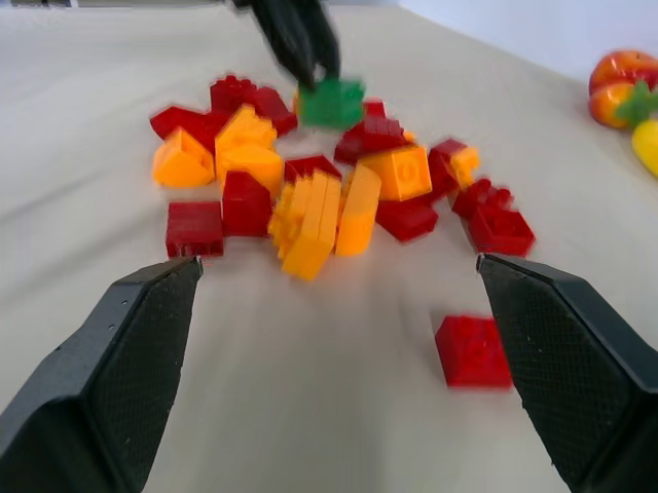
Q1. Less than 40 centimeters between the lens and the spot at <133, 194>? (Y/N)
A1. Y

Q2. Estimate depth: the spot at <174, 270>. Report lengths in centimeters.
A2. 8.7 centimeters

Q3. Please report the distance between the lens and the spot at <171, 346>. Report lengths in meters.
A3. 0.081 meters

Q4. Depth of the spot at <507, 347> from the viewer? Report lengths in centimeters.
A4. 8.8 centimeters

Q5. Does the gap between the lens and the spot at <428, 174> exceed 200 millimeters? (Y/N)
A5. Y

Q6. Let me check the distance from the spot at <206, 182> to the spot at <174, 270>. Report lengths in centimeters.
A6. 20.0 centimeters

